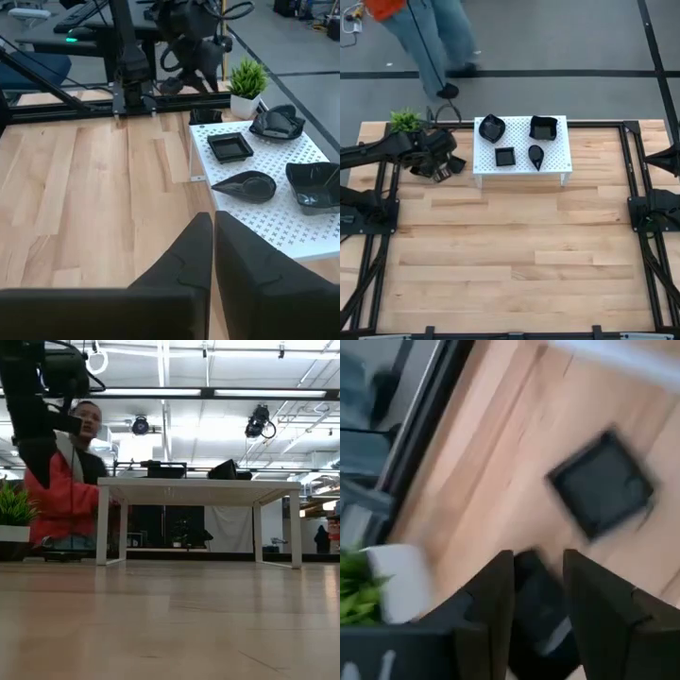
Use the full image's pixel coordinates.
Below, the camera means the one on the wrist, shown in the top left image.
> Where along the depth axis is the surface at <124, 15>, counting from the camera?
759 mm
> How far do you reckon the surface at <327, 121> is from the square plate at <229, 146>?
2335 mm
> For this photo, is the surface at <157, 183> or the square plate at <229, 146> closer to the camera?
the square plate at <229, 146>
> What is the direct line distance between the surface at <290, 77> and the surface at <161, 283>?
3475 mm
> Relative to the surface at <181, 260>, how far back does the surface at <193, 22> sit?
459 mm
